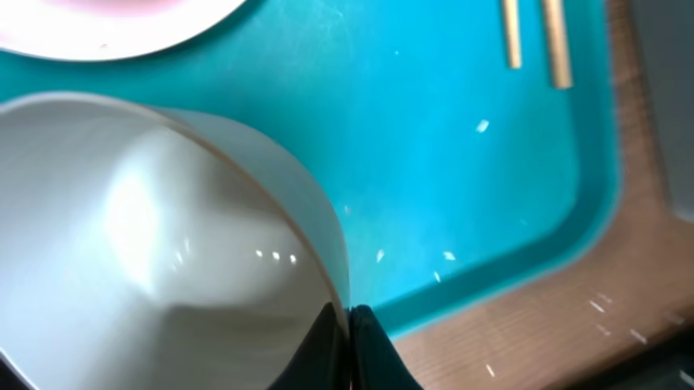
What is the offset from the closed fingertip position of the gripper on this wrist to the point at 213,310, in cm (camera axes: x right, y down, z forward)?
(-5.5, 1.4, 5.1)

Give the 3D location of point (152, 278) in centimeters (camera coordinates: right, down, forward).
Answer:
(-7.9, 3.3, 14.1)

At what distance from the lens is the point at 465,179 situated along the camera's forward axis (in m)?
0.20

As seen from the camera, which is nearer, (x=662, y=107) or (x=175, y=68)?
(x=175, y=68)

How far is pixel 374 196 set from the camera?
0.19 m

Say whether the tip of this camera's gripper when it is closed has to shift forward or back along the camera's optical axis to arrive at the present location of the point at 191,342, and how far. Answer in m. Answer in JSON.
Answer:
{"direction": "forward", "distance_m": 0.041}

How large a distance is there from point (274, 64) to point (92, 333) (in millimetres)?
131

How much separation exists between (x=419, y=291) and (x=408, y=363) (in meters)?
0.06

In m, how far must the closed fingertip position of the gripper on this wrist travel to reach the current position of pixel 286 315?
0.06

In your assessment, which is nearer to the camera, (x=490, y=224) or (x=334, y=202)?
(x=334, y=202)

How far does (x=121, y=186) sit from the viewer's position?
131 millimetres

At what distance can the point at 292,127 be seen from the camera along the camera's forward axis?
0.574 feet

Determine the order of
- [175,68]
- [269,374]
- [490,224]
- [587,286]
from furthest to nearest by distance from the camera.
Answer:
[587,286], [490,224], [175,68], [269,374]

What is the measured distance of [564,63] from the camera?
0.19 meters

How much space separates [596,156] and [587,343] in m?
0.14

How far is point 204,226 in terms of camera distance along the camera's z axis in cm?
15.2

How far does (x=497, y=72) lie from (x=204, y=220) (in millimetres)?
164

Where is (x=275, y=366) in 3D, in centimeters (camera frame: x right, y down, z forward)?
(-2.7, 6.5, 13.3)

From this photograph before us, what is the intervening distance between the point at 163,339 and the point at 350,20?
0.16 m

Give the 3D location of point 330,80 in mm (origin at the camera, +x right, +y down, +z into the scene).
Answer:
(-9, -57, 172)

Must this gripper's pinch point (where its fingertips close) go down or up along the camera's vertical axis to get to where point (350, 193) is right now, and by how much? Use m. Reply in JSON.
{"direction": "up", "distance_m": 0.035}

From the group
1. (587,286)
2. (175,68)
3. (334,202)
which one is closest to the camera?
(175,68)

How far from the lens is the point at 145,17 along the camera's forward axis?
0.14 meters

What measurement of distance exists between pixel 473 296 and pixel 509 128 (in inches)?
3.81

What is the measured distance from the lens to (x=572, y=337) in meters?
0.25

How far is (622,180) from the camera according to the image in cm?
22.2

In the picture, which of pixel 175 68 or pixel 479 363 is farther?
pixel 479 363
